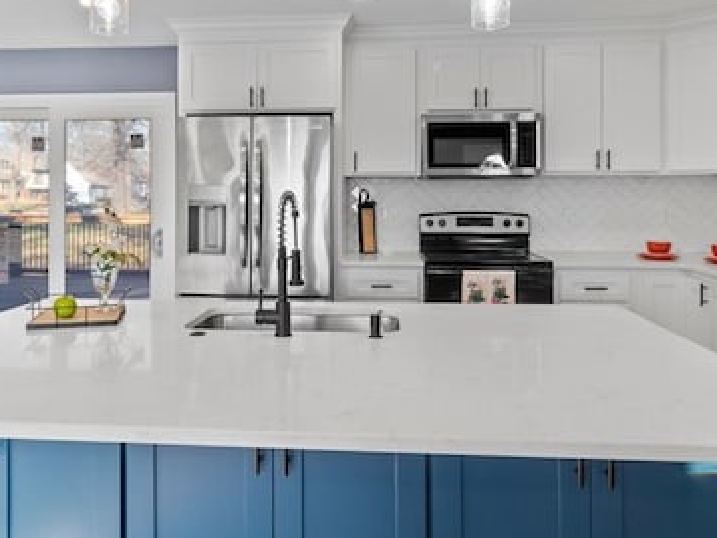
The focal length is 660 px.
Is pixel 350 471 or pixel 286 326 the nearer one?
pixel 350 471

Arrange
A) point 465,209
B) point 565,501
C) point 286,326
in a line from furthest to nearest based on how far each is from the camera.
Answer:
point 465,209
point 286,326
point 565,501

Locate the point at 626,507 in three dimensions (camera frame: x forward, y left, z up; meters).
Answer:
(1.48, -0.57, -0.51)

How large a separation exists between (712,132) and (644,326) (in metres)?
2.38

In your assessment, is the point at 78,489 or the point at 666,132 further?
the point at 666,132

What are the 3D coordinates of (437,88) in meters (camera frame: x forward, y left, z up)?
(4.21, -0.51, 1.17)

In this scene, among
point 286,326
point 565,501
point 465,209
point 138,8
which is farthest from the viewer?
point 465,209

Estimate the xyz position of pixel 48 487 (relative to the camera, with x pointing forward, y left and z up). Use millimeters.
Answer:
(1538, 714, -499)

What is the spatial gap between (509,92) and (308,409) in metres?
3.35

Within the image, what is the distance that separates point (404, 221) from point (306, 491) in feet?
10.7

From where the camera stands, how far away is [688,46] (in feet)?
13.2

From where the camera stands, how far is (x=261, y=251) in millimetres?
3951

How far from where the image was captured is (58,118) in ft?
15.2

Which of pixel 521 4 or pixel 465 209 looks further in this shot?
pixel 465 209

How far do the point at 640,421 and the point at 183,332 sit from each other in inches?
53.0

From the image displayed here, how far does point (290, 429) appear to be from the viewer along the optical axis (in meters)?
1.28

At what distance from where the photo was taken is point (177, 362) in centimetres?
174

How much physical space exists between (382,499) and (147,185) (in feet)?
12.1

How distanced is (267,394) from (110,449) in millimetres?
389

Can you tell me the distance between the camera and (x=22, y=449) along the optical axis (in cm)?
153

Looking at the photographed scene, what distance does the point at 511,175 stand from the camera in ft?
13.6

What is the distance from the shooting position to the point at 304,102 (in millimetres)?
3993

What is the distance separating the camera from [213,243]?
4004 millimetres
